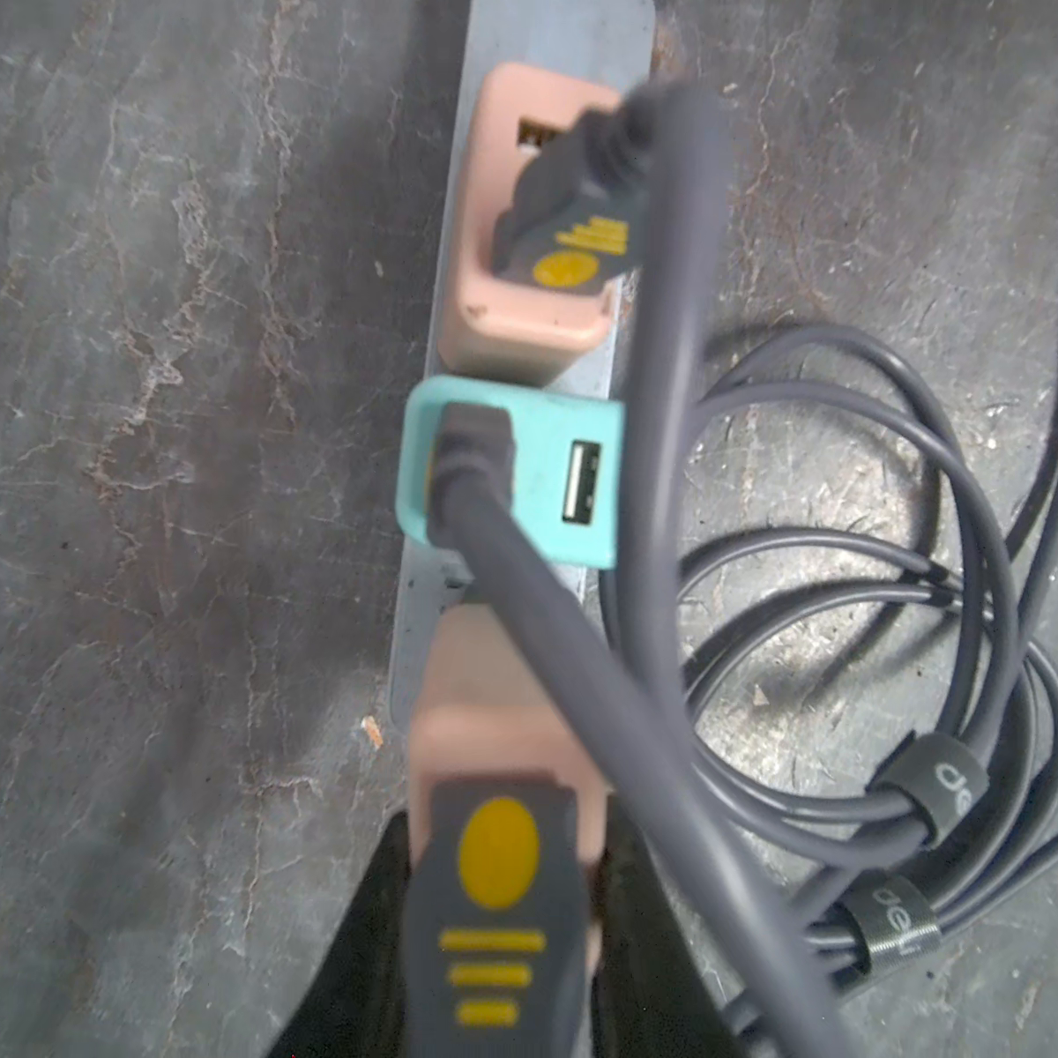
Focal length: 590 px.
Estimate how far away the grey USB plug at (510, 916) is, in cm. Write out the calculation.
Actual size ≈ 2.0 cm
Opposite edges: (402, 916), (591, 916)
Size in pixels = 591 - 402 = 189 px
Depth = focal length · actual size / size in pixels = 590 · 2.0 / 189 = 6.2 cm
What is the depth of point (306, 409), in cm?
16.4
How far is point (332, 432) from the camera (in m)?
0.164
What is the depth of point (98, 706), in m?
0.163
